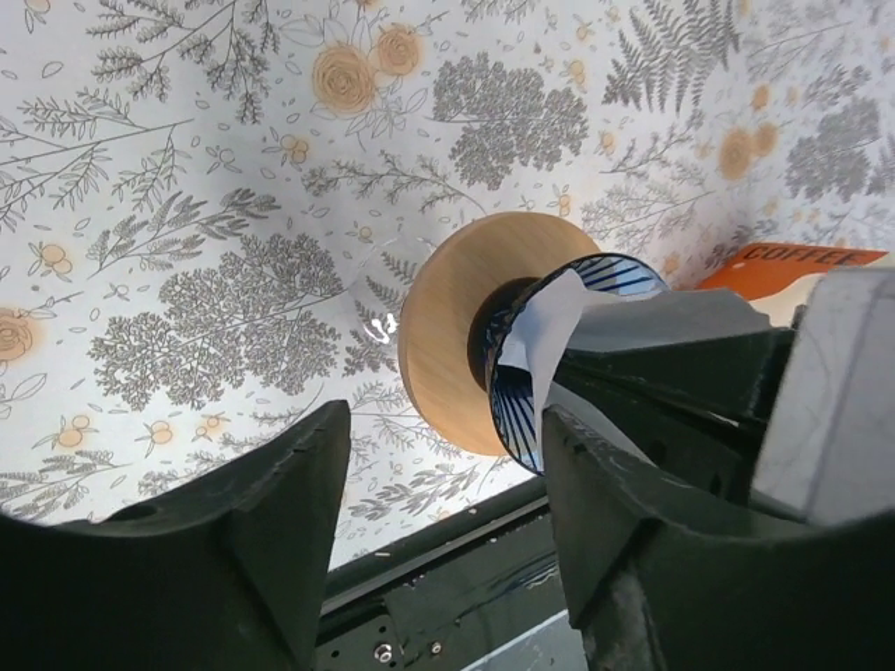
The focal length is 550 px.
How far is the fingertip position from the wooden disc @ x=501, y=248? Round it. around 0.12 m
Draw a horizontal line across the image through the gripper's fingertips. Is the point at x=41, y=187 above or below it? above
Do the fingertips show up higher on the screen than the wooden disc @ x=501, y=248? no
